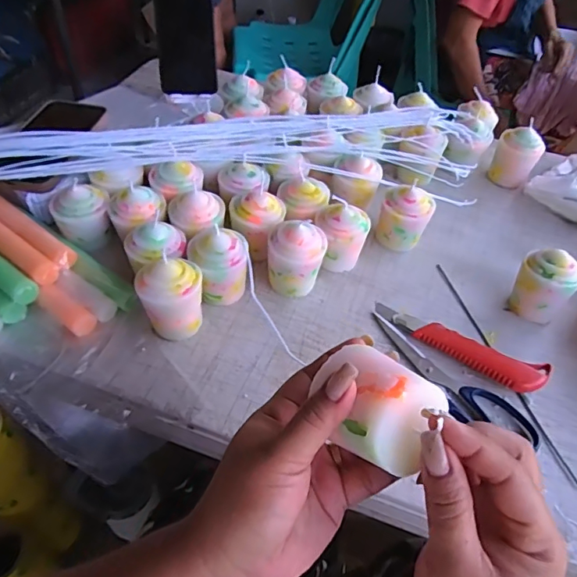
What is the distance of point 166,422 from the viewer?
41.0 cm

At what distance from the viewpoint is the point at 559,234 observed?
610mm

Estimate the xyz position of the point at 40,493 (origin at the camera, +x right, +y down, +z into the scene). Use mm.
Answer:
(-407, 337, 805)

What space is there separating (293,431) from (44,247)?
0.350 meters

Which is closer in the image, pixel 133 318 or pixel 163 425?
pixel 163 425

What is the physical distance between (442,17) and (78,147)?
108.4 centimetres

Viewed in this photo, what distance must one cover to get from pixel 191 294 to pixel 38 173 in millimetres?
217

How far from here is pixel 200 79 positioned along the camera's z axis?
667 mm

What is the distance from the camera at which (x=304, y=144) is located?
22.76 inches

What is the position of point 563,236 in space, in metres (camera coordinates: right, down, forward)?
(0.346, -0.065, 0.607)

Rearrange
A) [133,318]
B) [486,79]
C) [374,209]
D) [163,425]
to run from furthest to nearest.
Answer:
[486,79] > [374,209] > [133,318] > [163,425]

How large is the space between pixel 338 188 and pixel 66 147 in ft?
0.969

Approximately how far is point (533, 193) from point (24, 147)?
24.22 inches

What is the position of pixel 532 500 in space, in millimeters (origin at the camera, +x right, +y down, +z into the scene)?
(110, 96, 217)

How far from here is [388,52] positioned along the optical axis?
5.461 feet

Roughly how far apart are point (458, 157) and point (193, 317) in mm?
427

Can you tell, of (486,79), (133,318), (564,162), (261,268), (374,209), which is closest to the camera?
(133,318)

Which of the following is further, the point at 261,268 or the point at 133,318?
the point at 261,268

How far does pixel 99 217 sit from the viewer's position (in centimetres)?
49.8

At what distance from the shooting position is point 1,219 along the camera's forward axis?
0.491 meters

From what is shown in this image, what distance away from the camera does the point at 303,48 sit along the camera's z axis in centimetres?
161.9

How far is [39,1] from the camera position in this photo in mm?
1441

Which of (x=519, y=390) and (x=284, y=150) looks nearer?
(x=519, y=390)
